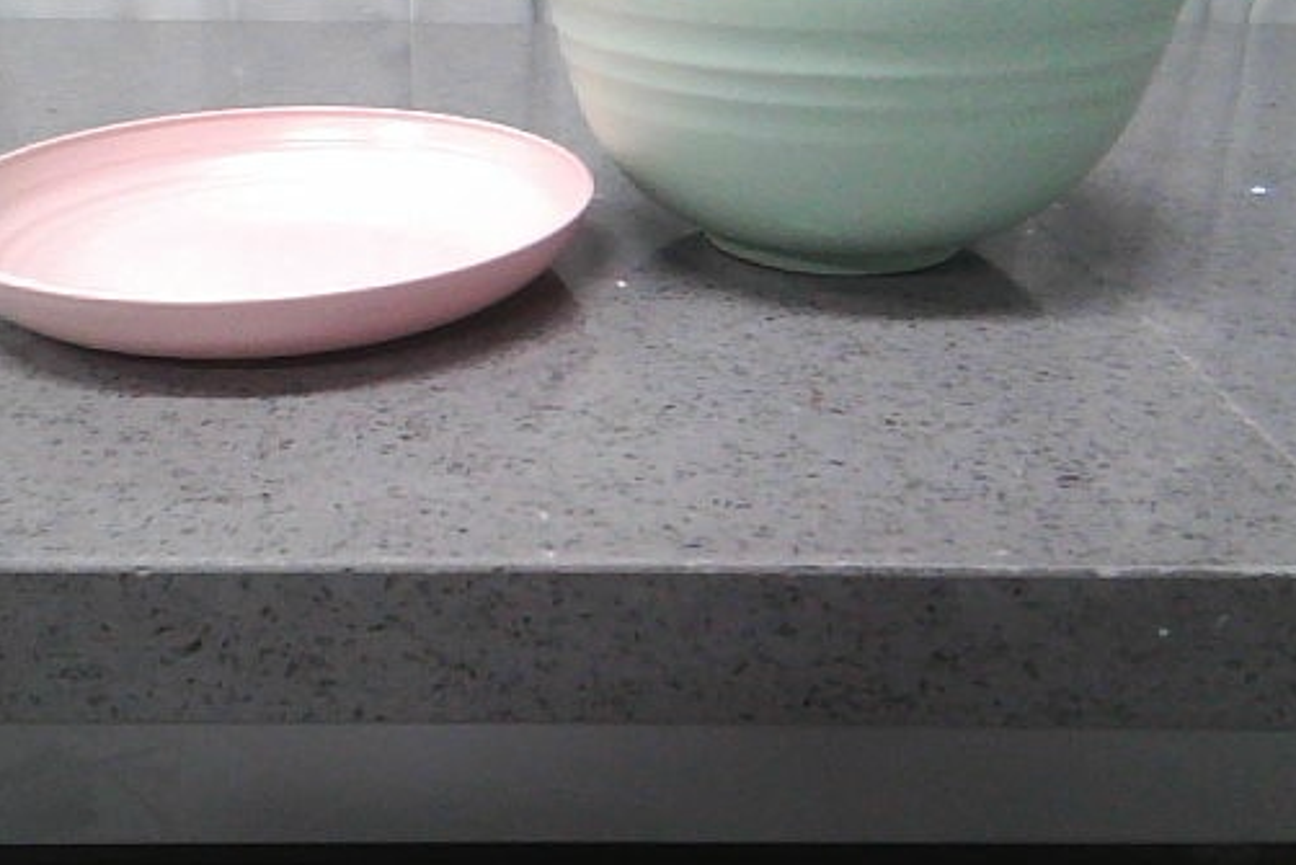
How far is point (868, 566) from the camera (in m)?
0.252
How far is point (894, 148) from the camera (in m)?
0.331
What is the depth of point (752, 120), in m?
0.337
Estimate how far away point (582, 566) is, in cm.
25.3
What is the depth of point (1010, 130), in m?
0.334
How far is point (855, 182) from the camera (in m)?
0.339
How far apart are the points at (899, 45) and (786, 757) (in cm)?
17.5
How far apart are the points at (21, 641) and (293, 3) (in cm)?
65.2
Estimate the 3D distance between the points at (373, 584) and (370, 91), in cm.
65.1
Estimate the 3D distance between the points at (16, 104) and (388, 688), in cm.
74.4
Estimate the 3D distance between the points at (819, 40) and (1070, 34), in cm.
6.5
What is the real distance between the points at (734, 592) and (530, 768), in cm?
7.7
